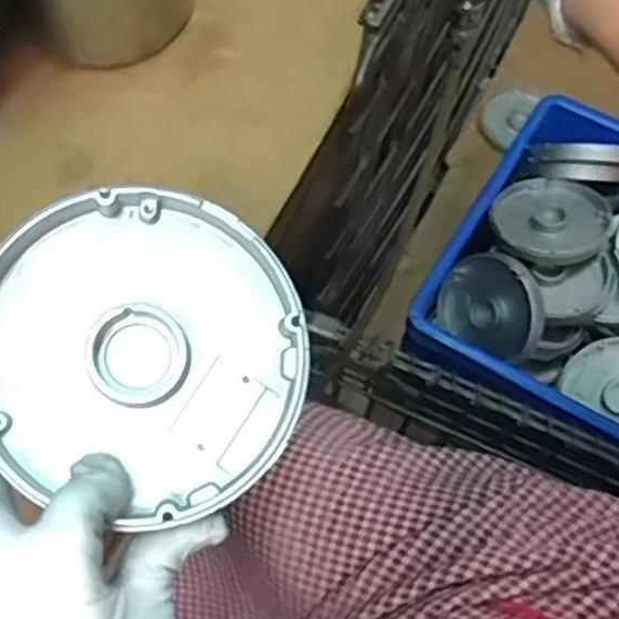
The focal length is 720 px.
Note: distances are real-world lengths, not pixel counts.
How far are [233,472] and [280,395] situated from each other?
0.129 feet

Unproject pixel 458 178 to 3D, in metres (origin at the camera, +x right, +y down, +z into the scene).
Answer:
(0.245, -0.214, 1.240)

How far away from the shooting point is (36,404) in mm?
301

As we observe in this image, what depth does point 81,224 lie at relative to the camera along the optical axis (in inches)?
12.31

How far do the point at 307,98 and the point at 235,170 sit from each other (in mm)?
71

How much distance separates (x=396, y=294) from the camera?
3.776 ft

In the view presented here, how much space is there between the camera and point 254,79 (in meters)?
0.525

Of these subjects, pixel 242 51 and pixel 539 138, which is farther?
pixel 539 138

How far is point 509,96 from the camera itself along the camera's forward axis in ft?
4.357

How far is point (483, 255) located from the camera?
89.5cm

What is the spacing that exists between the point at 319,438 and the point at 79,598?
0.983ft

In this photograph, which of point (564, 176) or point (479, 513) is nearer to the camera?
point (479, 513)

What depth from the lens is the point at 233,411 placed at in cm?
31.1

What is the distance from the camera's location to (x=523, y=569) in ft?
1.395

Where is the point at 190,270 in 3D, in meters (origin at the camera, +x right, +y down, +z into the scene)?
(-0.053, -0.017, 0.321)

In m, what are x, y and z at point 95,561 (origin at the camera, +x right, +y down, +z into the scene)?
(-0.077, 0.091, 0.251)

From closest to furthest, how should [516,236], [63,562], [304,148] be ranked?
[63,562]
[304,148]
[516,236]

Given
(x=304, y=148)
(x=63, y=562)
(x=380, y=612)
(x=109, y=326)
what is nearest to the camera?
(x=63, y=562)

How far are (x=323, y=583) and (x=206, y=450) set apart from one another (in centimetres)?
22.2

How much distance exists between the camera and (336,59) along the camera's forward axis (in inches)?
20.24

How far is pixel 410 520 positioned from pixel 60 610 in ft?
0.922

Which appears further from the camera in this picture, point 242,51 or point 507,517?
point 242,51

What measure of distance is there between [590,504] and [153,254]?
33.5 cm
